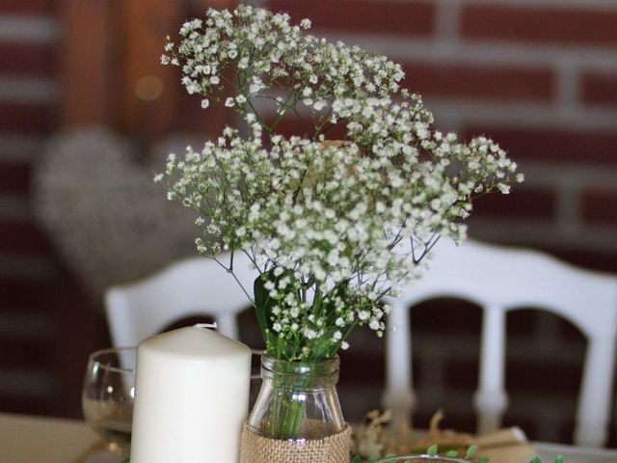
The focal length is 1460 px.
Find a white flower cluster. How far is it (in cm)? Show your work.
Pixel: (321, 182)
Endpoints: (214, 12), (393, 292)
Apparent size = √((393 - 214)² + (292 - 12)²) = 332 px
Actual size ≈ 22.2 cm
Distance = focal length · actual size / apparent size = 1460 · 22.2 / 332 = 97.6 cm
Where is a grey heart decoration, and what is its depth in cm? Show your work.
Pixel: (109, 207)
Endpoints: (49, 142), (161, 267)
Apparent size = √((161 - 49)² + (267 - 142)²) = 168 px
Actual size ≈ 22.2 cm
Distance = focal length · actual size / apparent size = 1460 · 22.2 / 168 = 192.9 cm
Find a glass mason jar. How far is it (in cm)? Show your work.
Pixel: (297, 400)
Endpoints: (251, 413), (335, 391)
Apparent size = √((335 - 251)² + (413 - 391)²) = 87 px
Actual size ≈ 6.0 cm
Distance = focal length · actual size / apparent size = 1460 · 6.0 / 87 = 100.7 cm
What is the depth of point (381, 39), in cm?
178.9
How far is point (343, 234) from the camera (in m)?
0.94
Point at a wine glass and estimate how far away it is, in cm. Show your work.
Pixel: (111, 396)
Endpoints: (110, 349), (113, 452)
Apparent size = √((113 - 110)² + (452 - 349)²) = 103 px
Actual size ≈ 8.7 cm
Distance = focal length · actual size / apparent size = 1460 · 8.7 / 103 = 123.3 cm
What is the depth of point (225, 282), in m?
1.55
